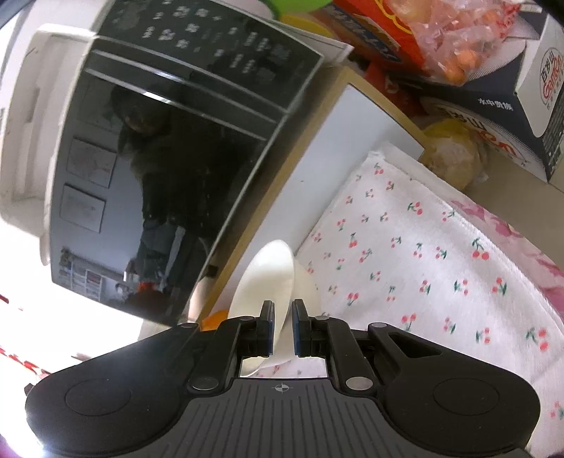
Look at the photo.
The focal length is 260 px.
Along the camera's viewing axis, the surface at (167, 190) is 0.285 metres out.
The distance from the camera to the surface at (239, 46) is 0.202 metres.
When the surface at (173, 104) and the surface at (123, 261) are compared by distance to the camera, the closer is the surface at (173, 104).
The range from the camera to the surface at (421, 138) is 0.342 metres.
